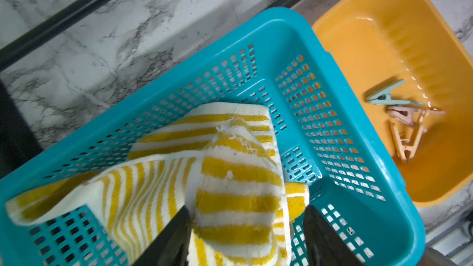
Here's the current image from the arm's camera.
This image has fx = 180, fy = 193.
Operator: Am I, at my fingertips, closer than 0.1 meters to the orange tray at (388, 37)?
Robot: no
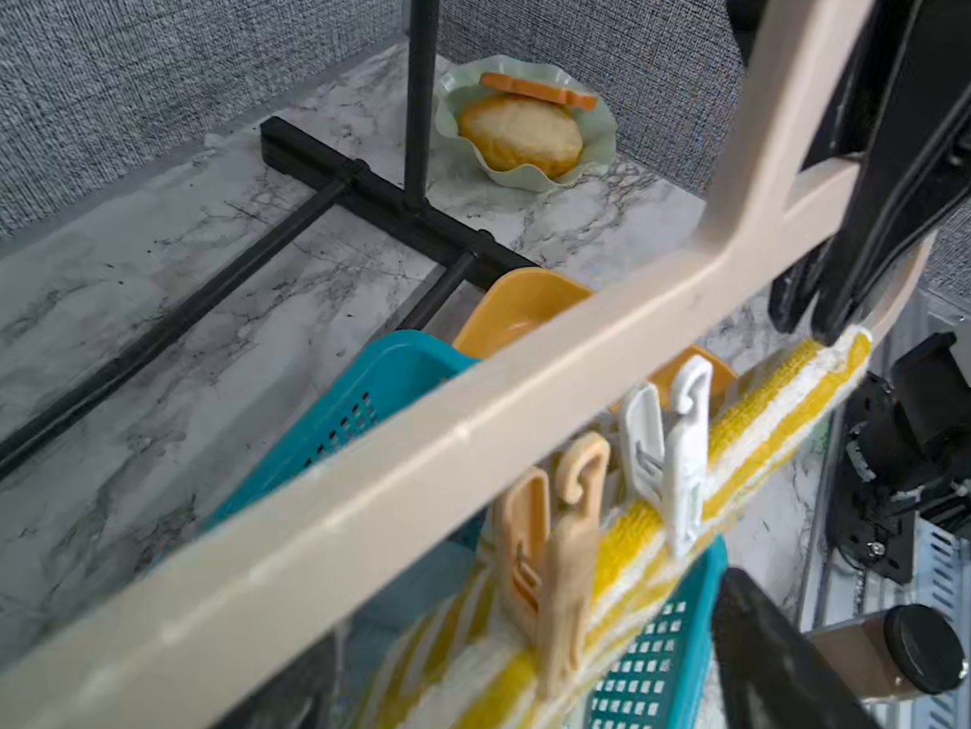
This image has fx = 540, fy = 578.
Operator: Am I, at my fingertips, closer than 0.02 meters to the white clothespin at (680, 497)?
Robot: no
